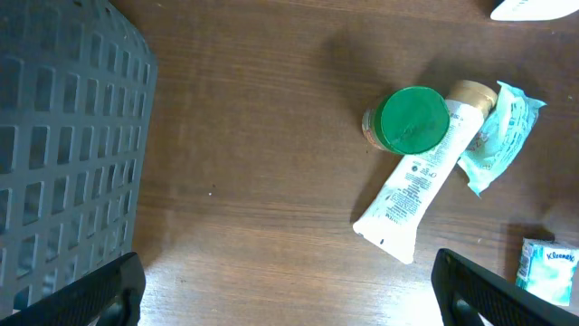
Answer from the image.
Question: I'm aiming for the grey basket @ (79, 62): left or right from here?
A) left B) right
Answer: A) left

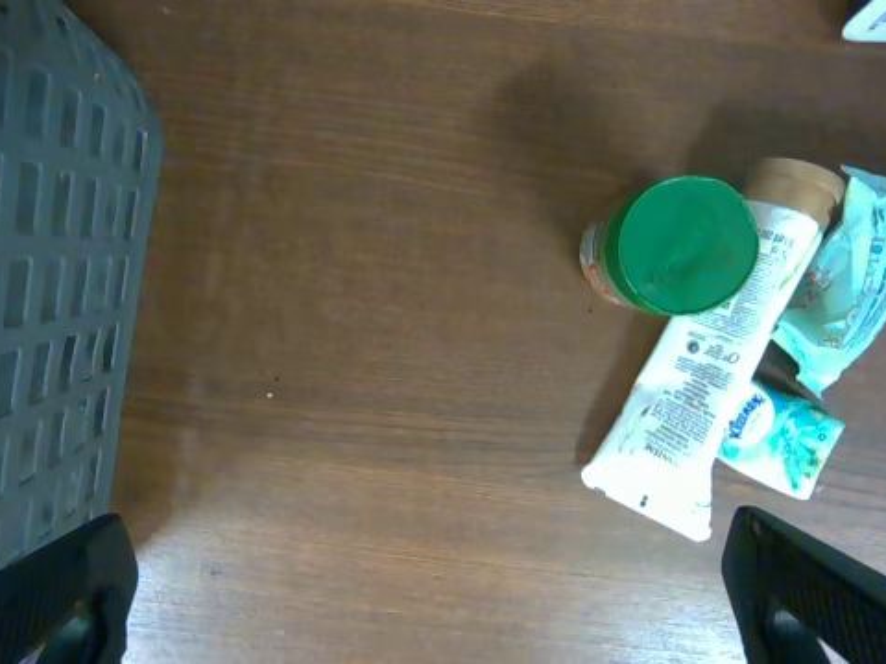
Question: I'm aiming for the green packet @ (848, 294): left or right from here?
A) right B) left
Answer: A) right

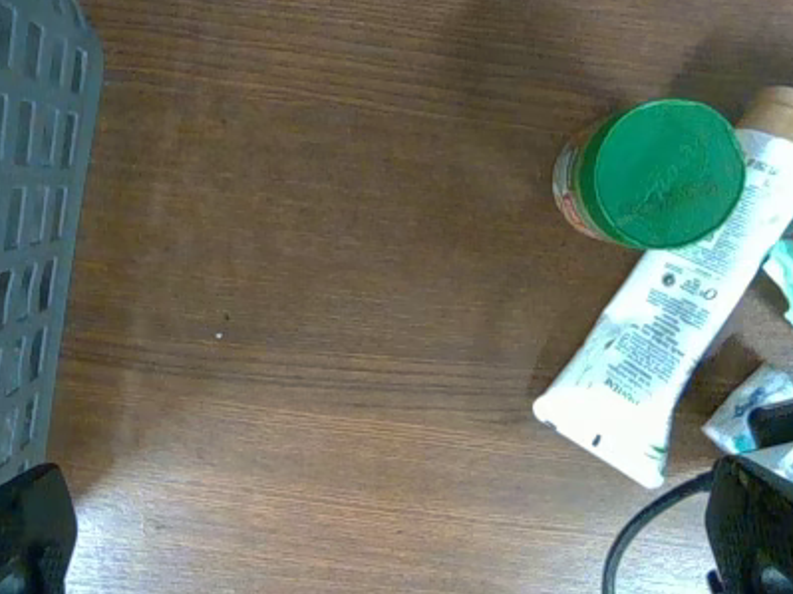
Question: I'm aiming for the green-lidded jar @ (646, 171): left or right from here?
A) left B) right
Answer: B) right

